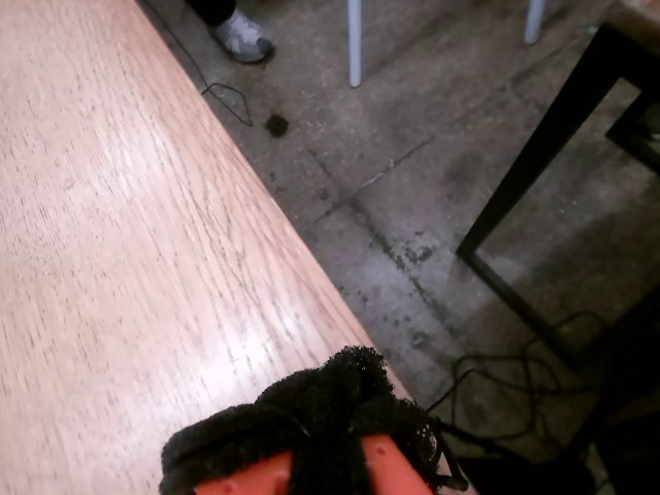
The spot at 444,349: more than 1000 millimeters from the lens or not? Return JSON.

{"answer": false}

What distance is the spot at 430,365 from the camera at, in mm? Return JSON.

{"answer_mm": 511}

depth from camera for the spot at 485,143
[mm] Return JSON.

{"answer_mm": 557}

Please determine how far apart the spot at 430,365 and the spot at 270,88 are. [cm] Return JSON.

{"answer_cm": 53.7}

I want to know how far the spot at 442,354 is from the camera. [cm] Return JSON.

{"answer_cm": 51.1}

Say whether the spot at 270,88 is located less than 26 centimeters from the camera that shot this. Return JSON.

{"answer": false}

